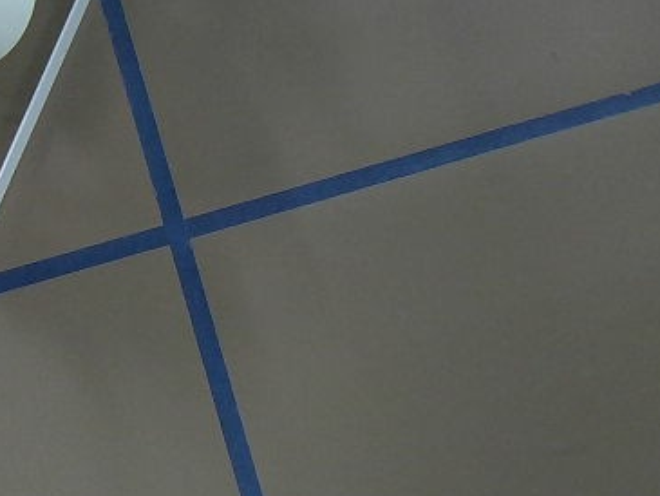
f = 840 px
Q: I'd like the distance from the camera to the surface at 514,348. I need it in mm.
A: 407 mm, roughly.
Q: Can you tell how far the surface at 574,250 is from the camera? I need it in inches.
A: Estimated at 16.4 in.
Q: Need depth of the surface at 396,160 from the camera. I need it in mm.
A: About 415 mm from the camera.
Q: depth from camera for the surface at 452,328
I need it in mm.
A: Looks like 406 mm.
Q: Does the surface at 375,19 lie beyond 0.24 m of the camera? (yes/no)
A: yes
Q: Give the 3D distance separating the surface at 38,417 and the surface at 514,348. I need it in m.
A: Estimated: 0.227 m.
